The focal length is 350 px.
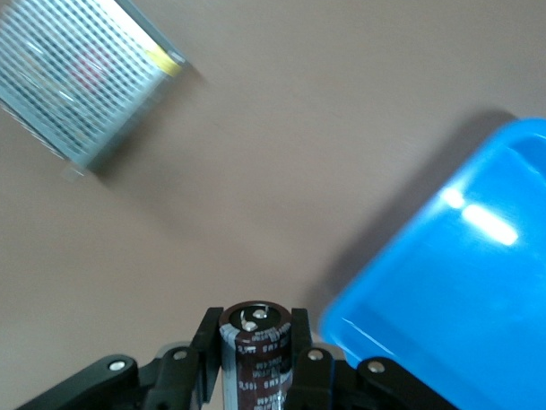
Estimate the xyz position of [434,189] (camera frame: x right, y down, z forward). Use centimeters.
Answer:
(14.3, -1.3, 30.4)

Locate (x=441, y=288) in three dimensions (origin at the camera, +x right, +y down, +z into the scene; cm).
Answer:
(16.0, 7.9, 32.5)

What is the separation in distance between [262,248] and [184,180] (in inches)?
3.63

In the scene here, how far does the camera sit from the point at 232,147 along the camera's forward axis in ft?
0.976

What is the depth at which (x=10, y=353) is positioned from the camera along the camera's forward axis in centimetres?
35.1

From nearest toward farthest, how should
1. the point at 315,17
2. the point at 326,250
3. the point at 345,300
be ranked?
the point at 315,17 < the point at 345,300 < the point at 326,250

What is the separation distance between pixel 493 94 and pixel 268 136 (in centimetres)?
19.0

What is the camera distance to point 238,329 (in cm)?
13.7

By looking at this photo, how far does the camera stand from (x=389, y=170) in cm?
30.1

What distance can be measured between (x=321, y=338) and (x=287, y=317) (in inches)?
8.69

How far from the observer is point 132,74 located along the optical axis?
0.247m

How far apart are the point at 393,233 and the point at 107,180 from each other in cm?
25.9

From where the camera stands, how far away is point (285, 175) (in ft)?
0.994

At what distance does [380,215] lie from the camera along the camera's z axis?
311 mm

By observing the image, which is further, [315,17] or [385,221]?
[385,221]

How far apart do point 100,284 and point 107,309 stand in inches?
1.07

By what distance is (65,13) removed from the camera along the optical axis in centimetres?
24.0

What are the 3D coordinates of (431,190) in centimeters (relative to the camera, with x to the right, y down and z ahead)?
(14.0, -1.3, 30.4)

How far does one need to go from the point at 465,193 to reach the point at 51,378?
1.460 ft

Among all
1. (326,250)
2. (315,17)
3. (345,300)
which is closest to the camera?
(315,17)

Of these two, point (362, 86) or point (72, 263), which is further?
point (72, 263)

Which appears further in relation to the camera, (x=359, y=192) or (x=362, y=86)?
(x=359, y=192)

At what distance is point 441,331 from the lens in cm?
33.7
